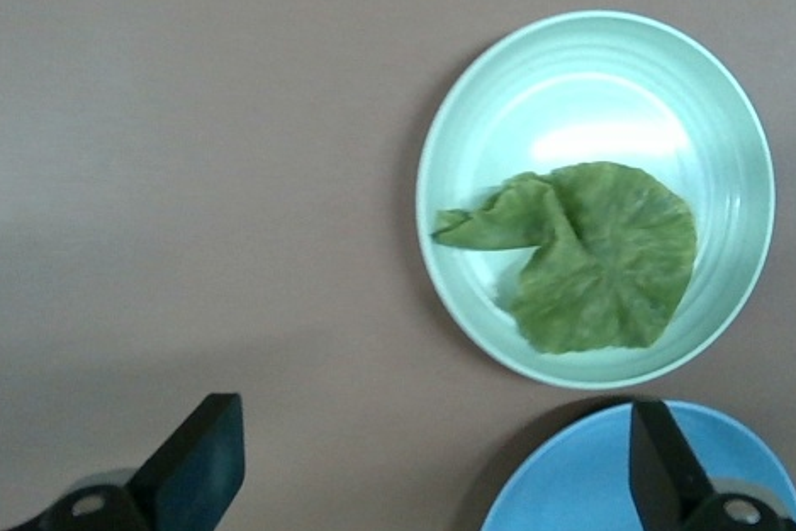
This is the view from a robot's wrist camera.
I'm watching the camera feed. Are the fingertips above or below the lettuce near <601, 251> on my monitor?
Below.
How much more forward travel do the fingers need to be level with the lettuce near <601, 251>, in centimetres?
Around 19.2 centimetres.
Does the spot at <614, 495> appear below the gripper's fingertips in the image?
Yes.
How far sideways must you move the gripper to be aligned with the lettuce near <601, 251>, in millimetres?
Right by 76 millimetres.
